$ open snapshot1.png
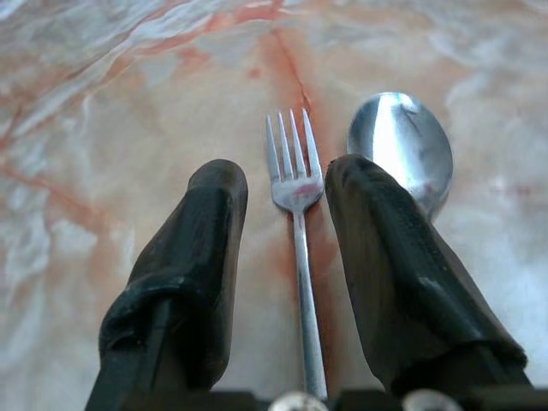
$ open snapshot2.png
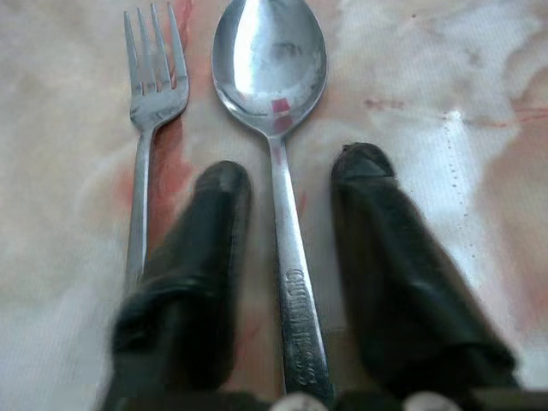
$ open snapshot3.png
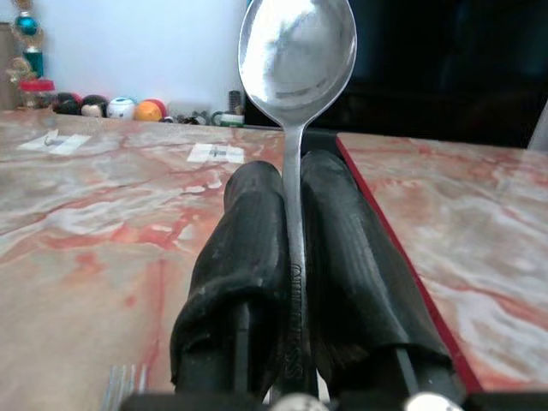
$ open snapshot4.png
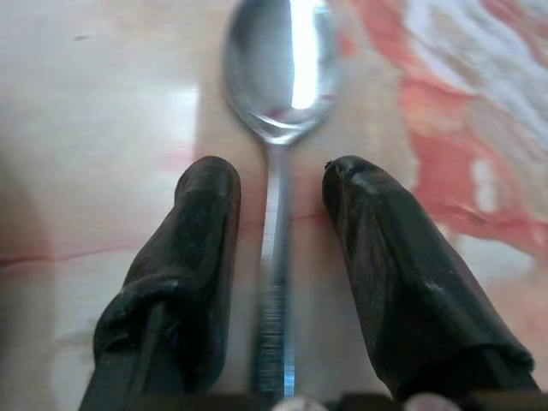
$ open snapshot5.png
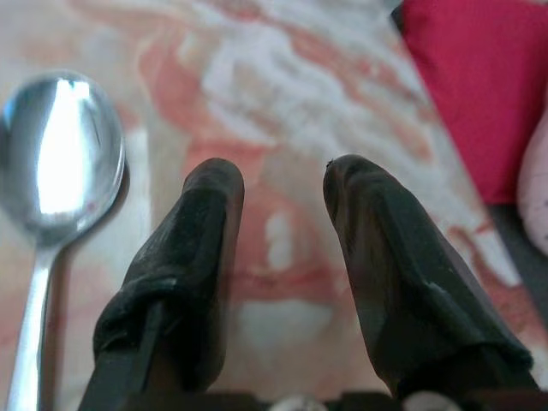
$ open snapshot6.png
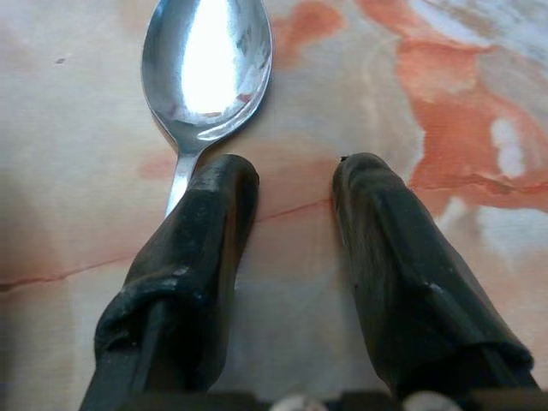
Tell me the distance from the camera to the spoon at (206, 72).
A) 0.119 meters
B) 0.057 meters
A
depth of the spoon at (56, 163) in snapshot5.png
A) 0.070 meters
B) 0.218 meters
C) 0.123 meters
C
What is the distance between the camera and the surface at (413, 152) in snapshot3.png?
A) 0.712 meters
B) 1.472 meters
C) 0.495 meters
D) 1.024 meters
A
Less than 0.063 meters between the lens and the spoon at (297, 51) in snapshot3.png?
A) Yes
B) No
B
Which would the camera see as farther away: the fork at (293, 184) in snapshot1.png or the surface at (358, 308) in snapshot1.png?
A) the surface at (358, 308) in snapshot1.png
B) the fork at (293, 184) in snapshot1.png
B
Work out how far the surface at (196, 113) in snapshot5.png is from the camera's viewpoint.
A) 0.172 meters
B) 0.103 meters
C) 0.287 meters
A
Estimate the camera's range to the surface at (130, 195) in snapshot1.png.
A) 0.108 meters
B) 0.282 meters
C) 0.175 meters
C
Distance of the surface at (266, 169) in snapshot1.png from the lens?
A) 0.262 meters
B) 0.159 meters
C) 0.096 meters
B
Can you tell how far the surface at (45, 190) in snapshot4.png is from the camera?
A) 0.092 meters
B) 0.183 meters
A
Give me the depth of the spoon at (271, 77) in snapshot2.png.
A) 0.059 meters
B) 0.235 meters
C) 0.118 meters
C
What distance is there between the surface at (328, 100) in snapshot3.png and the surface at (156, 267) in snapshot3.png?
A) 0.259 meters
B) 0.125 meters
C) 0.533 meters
A
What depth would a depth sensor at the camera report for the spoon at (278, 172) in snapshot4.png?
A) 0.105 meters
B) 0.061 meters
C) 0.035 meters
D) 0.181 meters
A
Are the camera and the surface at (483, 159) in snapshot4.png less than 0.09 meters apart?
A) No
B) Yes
A
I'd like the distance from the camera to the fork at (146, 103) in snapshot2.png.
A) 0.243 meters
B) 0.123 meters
B
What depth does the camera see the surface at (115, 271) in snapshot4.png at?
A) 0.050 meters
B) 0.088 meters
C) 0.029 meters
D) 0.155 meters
B
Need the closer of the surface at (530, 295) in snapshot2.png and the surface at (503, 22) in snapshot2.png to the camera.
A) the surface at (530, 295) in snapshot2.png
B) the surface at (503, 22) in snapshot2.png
A
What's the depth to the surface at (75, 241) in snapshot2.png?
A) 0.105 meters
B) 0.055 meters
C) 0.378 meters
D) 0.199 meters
A
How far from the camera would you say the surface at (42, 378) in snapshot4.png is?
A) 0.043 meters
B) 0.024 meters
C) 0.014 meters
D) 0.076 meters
D
